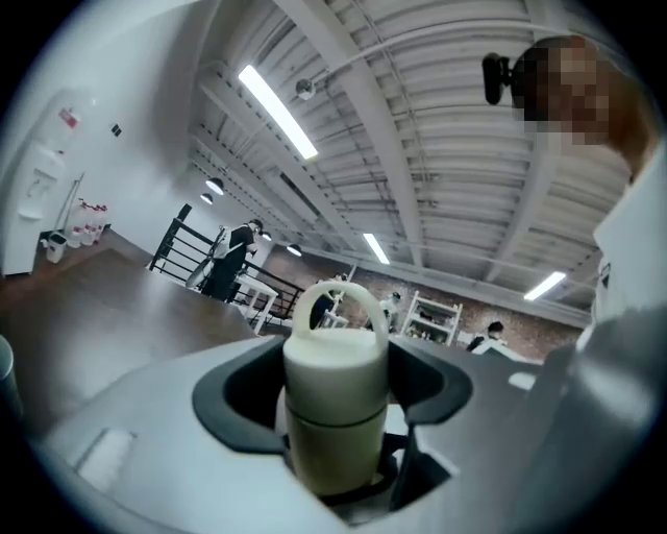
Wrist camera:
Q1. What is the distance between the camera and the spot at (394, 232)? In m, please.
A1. Approximately 3.35 m

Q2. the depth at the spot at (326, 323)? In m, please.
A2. Approximately 4.34 m

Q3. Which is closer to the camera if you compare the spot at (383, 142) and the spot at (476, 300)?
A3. The spot at (383, 142)

